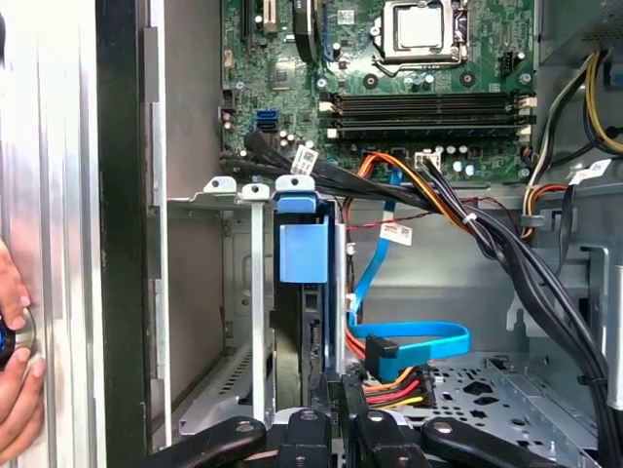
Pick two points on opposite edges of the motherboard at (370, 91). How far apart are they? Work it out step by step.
Actual span ≈ 24.1 cm
Edge pixels: (223, 91), (532, 91)
Span in pixels = 532 - 223 = 309 px
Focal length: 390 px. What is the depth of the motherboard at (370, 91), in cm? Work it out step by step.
Distance = focal length · actual span / span in pixels = 390 · 24.1 / 309 = 30.4 cm
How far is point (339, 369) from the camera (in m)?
0.184
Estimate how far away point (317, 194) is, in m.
0.173
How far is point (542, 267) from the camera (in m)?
0.224
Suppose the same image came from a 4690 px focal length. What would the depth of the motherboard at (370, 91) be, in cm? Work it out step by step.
Distance = focal length · actual span / span in pixels = 4690 · 24.1 / 309 = 365.8 cm
